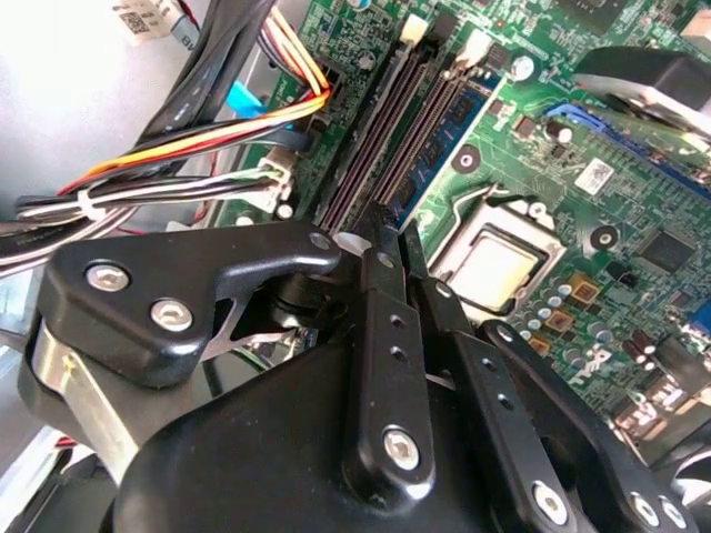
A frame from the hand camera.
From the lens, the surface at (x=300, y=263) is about 11 cm away.
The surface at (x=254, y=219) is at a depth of 19 cm.
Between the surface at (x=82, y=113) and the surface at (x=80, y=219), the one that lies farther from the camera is the surface at (x=82, y=113).
